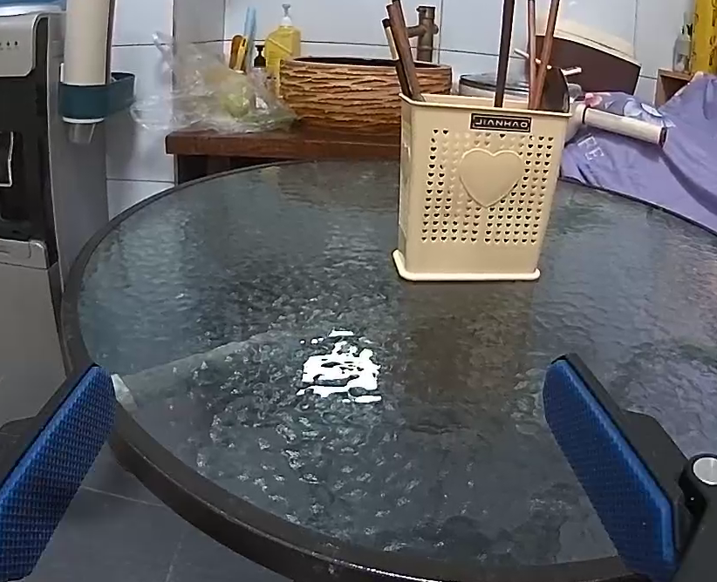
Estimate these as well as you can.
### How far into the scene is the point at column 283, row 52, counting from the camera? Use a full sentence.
The depth of the point at column 283, row 52 is 1263 mm.

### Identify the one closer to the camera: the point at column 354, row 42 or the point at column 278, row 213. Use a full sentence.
In the depth comparison of the point at column 354, row 42 and the point at column 278, row 213, the closer one is the point at column 278, row 213.

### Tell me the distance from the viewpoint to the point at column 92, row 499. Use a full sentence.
The point at column 92, row 499 has a depth from the camera of 991 mm.

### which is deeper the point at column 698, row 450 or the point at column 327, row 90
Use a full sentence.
As for the point at column 698, row 450 and the point at column 327, row 90, the farther away is the point at column 327, row 90.

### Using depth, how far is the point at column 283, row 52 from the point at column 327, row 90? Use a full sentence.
From the point at column 283, row 52 to the point at column 327, row 90 it is 365 mm.

